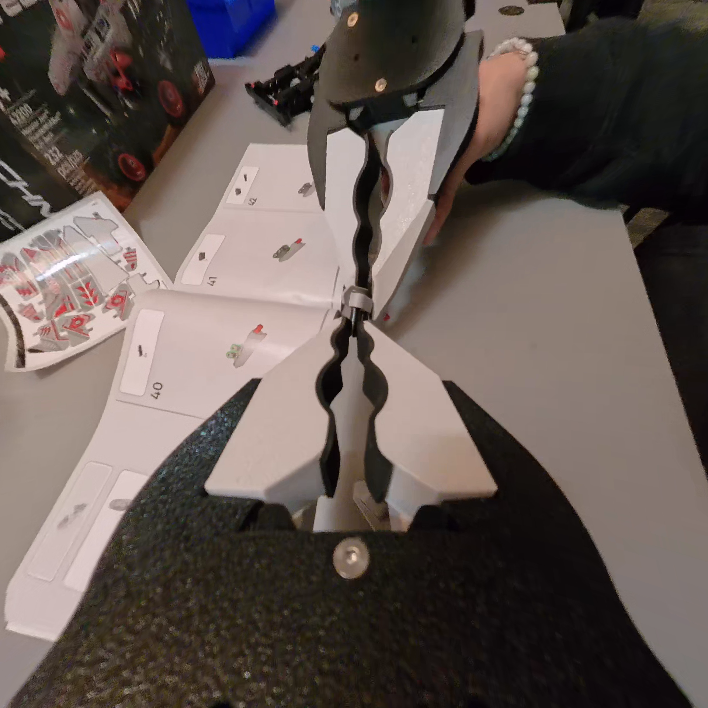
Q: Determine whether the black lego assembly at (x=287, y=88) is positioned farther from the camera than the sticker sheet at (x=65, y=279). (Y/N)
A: Y
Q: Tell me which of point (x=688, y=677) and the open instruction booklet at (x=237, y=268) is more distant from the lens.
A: the open instruction booklet at (x=237, y=268)
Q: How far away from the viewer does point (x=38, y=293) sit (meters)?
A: around 0.226 m
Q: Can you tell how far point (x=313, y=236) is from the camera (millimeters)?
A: around 241 mm
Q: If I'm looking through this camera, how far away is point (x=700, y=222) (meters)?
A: around 0.237 m
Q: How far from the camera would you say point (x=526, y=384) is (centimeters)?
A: around 18.0 cm
